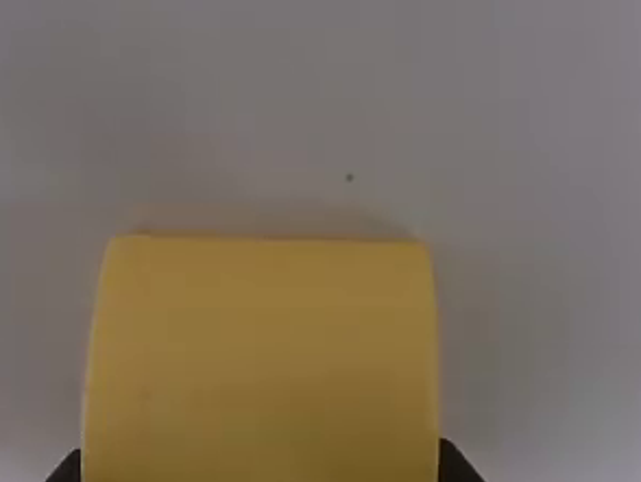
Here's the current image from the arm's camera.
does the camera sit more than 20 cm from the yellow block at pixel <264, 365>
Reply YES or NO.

NO.

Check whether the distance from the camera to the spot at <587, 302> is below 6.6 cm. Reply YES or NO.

NO.

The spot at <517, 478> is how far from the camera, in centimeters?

10.8 cm.

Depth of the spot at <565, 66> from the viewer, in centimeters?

7.7 cm.

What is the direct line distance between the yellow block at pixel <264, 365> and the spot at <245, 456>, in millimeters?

8 mm.

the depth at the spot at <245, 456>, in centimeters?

7.8 cm.

